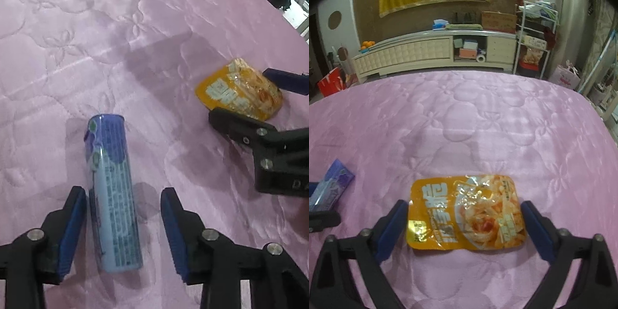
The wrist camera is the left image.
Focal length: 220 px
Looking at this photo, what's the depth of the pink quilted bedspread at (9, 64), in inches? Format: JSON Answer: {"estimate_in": 6}
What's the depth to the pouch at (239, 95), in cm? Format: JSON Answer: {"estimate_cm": 17}
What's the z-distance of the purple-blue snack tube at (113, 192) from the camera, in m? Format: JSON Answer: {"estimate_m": 0.11}
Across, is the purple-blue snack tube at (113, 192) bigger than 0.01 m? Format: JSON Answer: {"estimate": true}
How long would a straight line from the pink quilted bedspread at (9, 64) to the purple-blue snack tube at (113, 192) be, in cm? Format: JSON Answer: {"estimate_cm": 13}
